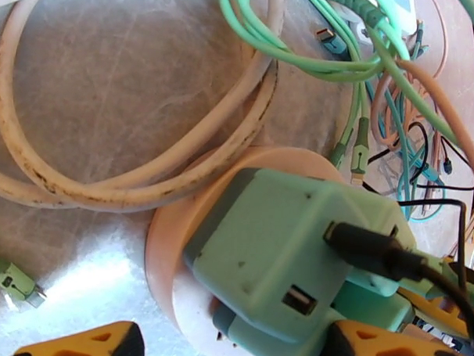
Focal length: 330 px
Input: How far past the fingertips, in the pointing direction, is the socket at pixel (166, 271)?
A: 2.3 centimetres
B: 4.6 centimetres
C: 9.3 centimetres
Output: A: 2.3 centimetres
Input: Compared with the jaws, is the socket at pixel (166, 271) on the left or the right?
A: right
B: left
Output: B: left
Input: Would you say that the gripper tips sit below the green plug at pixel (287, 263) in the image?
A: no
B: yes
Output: B: yes
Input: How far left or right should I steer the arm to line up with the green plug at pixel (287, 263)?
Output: 1.2 centimetres right
